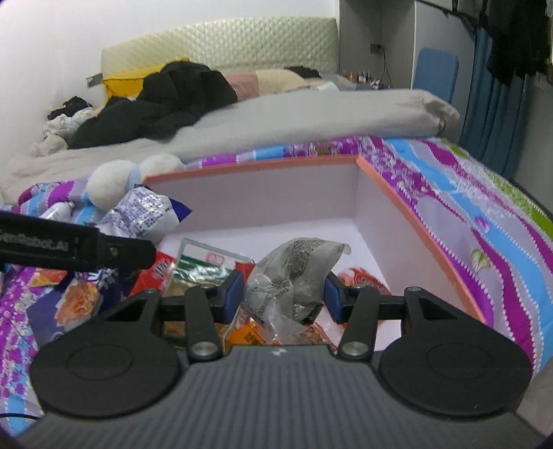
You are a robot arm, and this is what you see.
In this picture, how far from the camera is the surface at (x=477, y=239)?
I'd say 320mm.

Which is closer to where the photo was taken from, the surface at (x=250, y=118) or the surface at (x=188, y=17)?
The surface at (x=250, y=118) is closest.

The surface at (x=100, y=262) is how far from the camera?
I'd estimate 93mm.

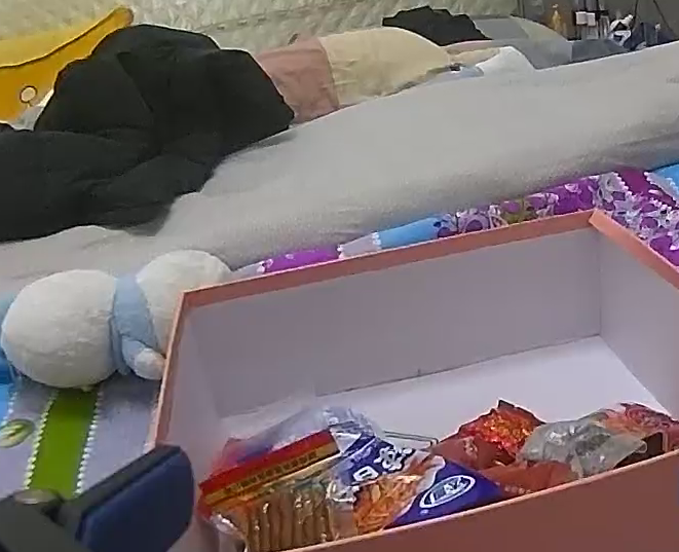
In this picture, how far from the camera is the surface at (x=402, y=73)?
I'd say 1357mm.

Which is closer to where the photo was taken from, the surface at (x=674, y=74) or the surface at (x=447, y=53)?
The surface at (x=674, y=74) is closest.

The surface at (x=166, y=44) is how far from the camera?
I'd estimate 1121mm.

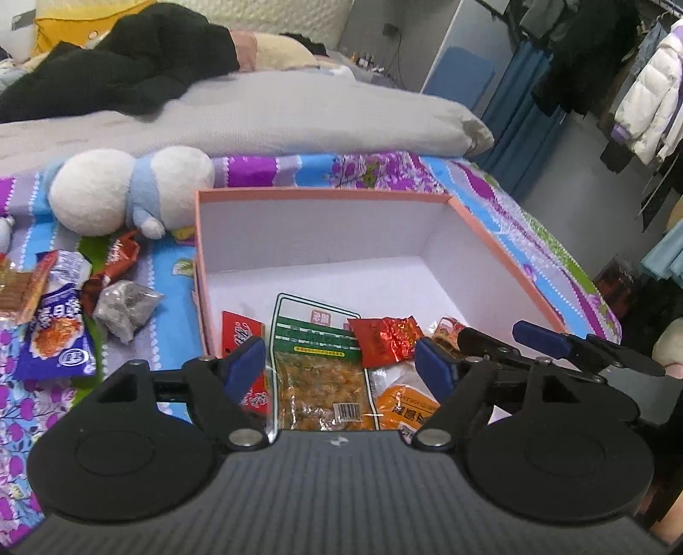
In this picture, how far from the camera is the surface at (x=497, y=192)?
I'd say 828mm.

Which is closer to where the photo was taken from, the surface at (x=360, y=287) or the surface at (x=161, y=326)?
The surface at (x=161, y=326) is closest.

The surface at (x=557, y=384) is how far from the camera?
I'd estimate 77mm.

